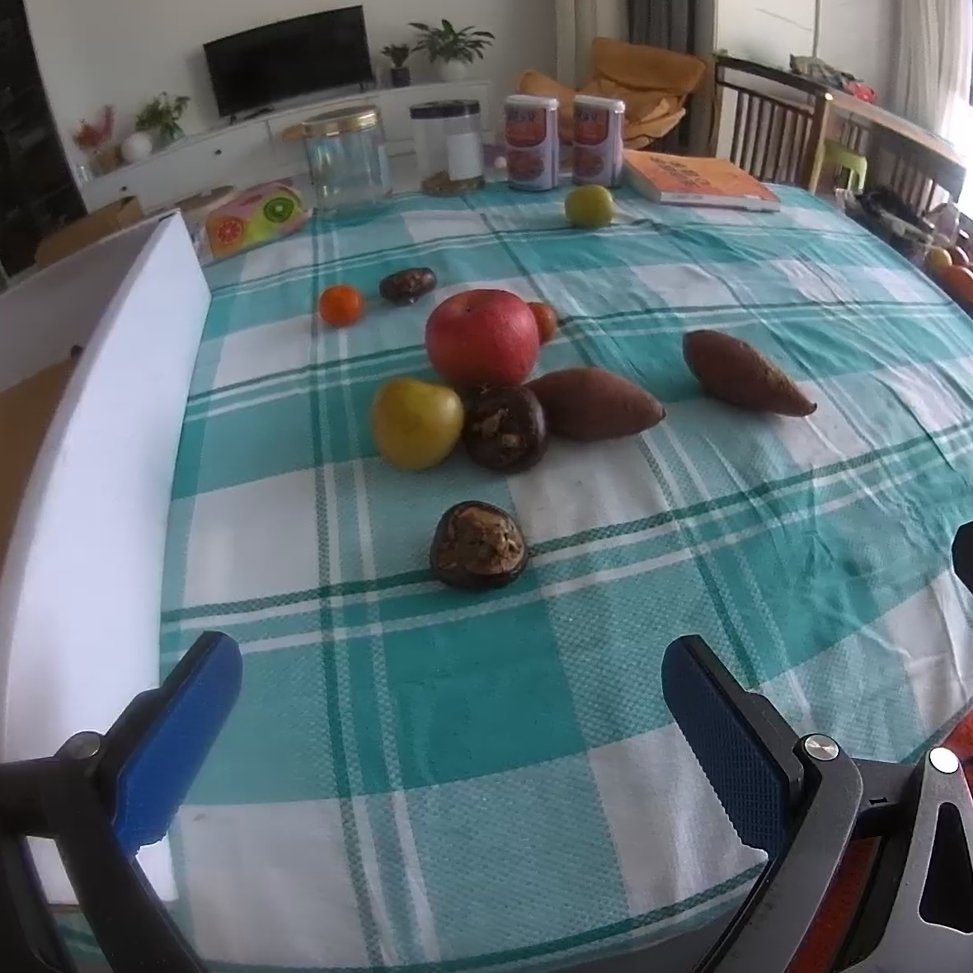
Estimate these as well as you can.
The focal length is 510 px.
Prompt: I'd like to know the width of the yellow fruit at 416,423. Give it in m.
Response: 0.046 m.

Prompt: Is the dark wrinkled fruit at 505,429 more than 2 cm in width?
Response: Yes.

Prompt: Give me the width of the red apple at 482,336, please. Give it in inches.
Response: 2.6 in.

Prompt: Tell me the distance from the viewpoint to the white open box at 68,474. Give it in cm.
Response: 16.6 cm.

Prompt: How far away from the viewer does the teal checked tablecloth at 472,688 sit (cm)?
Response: 19.9 cm.

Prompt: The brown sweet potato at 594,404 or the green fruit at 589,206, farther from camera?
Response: The green fruit.

